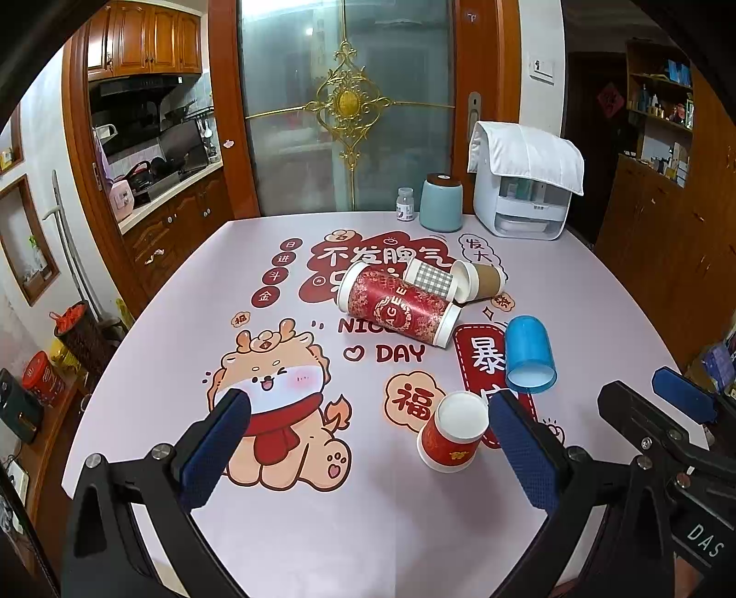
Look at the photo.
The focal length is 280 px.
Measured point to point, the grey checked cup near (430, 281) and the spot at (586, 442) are 0.34 metres apart.
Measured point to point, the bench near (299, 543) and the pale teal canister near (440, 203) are 0.71 metres apart.
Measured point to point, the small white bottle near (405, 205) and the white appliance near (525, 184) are 0.33 metres apart.
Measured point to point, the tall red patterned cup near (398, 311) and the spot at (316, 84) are 0.69 metres apart.
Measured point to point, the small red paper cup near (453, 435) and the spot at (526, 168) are 0.60 metres apart.
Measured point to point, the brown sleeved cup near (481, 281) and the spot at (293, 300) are 0.33 metres apart.
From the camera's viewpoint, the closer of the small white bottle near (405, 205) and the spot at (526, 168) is the spot at (526, 168).
